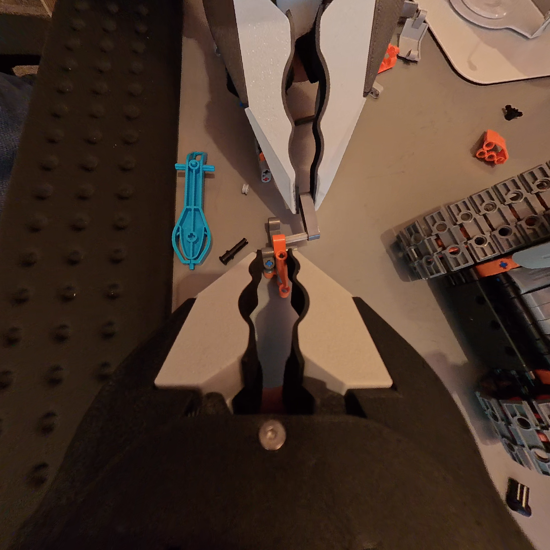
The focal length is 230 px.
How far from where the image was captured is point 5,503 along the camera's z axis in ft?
0.342

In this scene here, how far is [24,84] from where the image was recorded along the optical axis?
0.210 m

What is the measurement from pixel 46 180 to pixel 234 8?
14.7 cm

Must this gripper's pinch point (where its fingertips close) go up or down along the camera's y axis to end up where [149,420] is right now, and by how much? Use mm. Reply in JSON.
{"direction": "down", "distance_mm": 50}

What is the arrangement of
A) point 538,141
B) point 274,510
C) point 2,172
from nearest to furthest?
point 274,510 → point 2,172 → point 538,141

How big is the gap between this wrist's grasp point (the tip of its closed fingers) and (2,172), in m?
0.223

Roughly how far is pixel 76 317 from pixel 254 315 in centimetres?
10.1

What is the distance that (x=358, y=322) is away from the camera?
0.083 metres

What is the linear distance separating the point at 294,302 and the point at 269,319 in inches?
2.08

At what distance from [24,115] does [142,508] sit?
301mm

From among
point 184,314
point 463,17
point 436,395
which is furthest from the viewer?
point 463,17

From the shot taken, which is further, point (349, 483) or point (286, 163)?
point (286, 163)

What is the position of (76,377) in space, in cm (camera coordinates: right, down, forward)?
(-10.4, 5.4, 12.0)

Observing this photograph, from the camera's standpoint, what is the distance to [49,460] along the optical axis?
110mm

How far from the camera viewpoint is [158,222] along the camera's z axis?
15.4 cm

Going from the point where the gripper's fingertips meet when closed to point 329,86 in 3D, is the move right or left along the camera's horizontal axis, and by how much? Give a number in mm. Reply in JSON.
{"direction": "right", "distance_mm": 27}

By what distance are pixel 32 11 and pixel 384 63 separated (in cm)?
207.5

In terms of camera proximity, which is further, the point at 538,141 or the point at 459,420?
the point at 538,141

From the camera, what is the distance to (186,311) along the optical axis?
8.6 centimetres

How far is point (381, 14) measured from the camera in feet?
0.347

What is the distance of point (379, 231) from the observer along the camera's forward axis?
7.35 inches

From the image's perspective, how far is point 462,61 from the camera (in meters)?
0.249

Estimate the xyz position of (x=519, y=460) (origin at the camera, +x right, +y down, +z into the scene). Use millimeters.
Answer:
(140, 106, 132)

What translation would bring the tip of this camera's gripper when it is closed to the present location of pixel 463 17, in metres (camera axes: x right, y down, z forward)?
(0.219, -0.285, 0.116)

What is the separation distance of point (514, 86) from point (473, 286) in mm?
274

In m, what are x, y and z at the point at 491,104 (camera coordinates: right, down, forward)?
(0.225, -0.178, 0.240)

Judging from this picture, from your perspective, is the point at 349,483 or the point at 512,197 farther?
the point at 512,197
